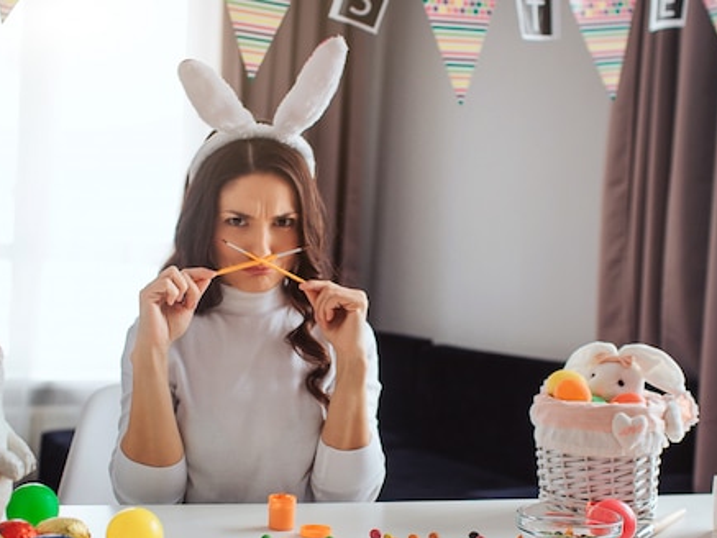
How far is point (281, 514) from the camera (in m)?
1.345
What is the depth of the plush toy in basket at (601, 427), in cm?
137.0
